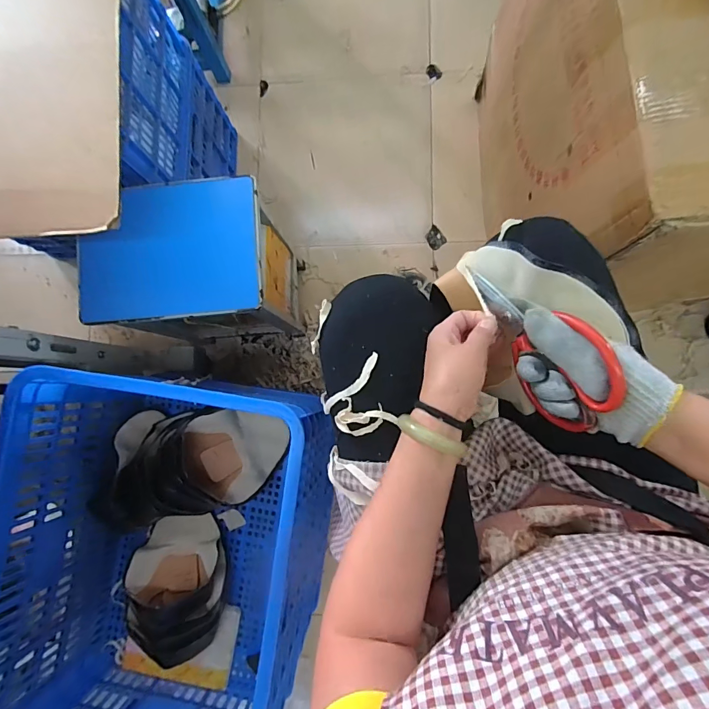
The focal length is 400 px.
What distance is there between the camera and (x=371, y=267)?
1.12 metres

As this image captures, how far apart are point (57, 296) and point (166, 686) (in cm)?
103.5

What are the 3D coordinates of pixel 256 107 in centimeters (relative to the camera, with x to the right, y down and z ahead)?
(-28.4, -71.8, 115.8)

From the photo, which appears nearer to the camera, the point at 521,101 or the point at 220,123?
the point at 521,101

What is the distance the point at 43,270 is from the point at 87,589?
91.2 centimetres

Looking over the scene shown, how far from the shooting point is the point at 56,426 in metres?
0.61

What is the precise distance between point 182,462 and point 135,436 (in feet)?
0.33

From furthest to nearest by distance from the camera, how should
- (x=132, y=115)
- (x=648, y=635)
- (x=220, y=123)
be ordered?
(x=220, y=123) → (x=132, y=115) → (x=648, y=635)

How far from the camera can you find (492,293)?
395 millimetres

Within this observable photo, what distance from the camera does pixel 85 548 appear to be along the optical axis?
71.9 cm

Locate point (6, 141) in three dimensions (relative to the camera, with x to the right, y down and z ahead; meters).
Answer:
(-0.463, -0.283, 0.527)

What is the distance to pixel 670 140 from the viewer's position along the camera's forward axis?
444 mm

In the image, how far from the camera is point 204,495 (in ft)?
2.32

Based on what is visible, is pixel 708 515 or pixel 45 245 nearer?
pixel 708 515

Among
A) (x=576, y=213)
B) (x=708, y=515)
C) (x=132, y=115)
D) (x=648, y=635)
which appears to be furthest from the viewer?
(x=132, y=115)

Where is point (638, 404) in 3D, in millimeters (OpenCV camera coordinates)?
(219, 39, 307)

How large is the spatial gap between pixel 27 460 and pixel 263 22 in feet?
4.26

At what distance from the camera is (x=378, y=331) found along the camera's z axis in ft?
1.28

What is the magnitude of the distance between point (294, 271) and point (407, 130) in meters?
0.53

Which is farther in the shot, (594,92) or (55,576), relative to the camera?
(55,576)

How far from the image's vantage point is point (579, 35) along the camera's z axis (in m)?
0.54

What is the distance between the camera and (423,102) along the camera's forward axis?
1.11m

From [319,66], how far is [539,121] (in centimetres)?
74.3
